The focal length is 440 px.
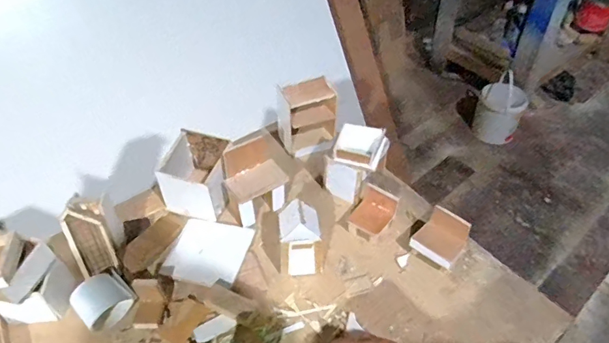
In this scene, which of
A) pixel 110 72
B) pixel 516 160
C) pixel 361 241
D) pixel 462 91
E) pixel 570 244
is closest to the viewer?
pixel 361 241

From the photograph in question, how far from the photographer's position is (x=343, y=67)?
127.2cm

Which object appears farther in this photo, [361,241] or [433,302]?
[361,241]

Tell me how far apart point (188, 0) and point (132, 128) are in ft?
1.108

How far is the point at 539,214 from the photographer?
1.611 m

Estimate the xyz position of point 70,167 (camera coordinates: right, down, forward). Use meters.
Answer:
(-0.528, -0.010, 1.002)

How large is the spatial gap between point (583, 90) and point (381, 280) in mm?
2279

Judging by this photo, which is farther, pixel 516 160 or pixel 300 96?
pixel 516 160

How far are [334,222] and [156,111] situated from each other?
609mm

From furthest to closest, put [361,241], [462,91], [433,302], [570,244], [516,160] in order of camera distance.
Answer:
[462,91], [516,160], [570,244], [361,241], [433,302]

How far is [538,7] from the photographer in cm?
185.4

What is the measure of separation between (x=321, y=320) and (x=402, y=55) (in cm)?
207.0

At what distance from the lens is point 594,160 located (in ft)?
6.032

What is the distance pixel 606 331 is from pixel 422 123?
0.998 metres

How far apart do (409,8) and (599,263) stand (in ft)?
4.832

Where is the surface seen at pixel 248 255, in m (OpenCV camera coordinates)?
(-0.077, 0.116, 0.611)

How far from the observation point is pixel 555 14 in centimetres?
206.8

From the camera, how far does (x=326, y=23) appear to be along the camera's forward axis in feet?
4.024

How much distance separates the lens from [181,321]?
1.750ft

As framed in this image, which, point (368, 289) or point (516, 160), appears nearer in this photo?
point (368, 289)

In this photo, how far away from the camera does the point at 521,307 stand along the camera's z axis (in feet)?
1.811

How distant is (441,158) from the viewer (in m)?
1.859

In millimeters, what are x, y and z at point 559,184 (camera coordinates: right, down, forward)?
(1031, 54, 1793)
